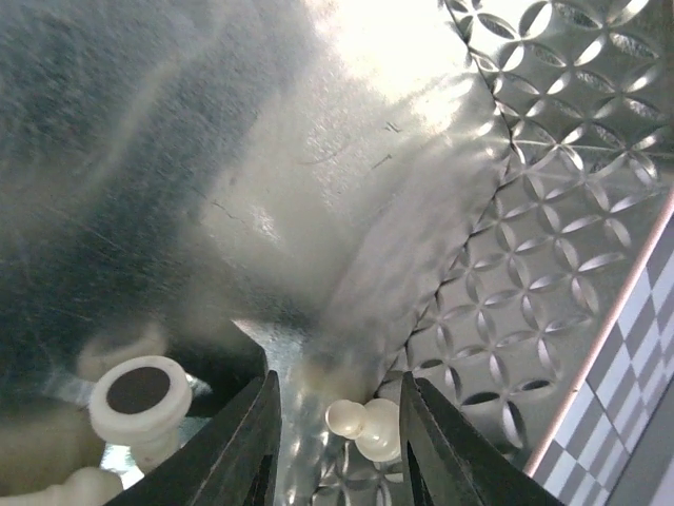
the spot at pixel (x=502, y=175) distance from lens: 5.0 inches
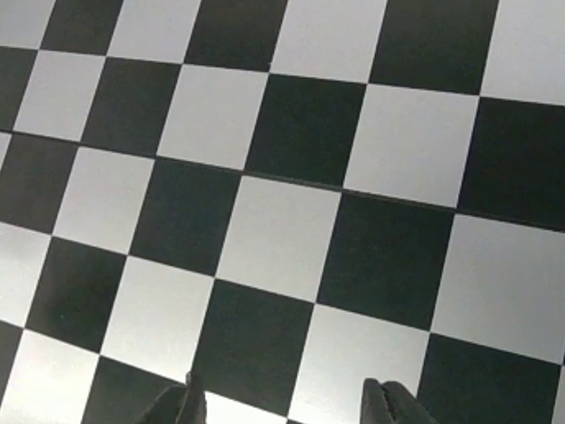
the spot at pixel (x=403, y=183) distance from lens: 6.9 inches
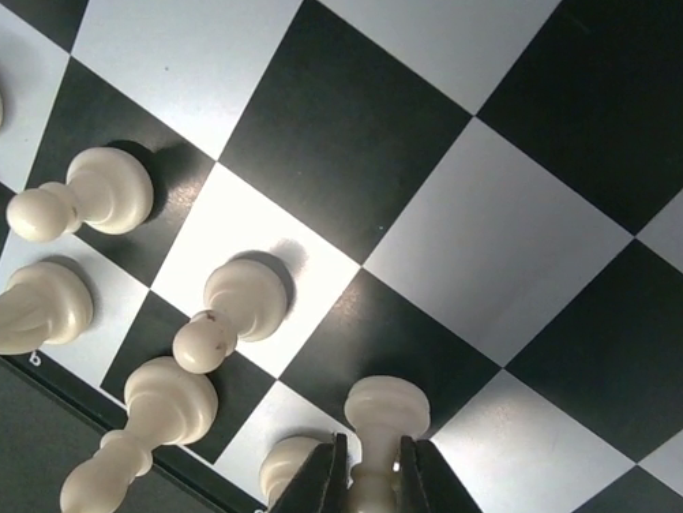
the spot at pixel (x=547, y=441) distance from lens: 3.9 inches
